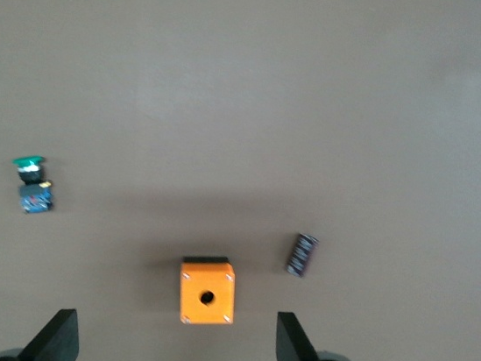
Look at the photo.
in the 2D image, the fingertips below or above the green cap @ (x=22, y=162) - Below.
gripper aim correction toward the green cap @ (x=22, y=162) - Left by 24 cm, then up by 7 cm.
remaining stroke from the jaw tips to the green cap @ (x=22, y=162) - 32 cm.
